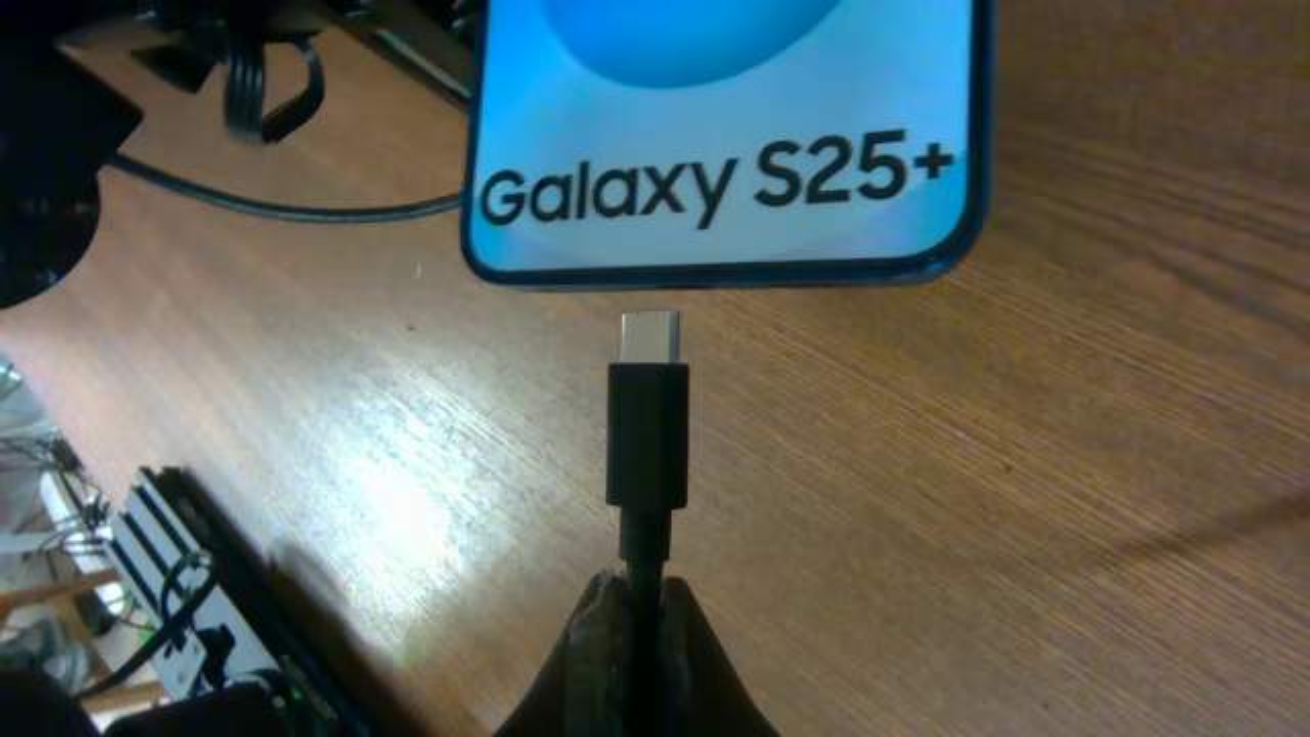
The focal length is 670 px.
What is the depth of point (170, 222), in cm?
47.2
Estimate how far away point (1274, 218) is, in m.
0.197
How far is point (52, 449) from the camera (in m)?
2.083
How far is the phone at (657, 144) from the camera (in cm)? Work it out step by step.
Physical size ≈ 7.5 cm
Edges: (471, 144), (989, 144)
Size in pixels = 989 − 471 = 518 px
Distance = focal length × physical size ÷ size in pixels = 670 × 7.5 ÷ 518 = 9.7 cm
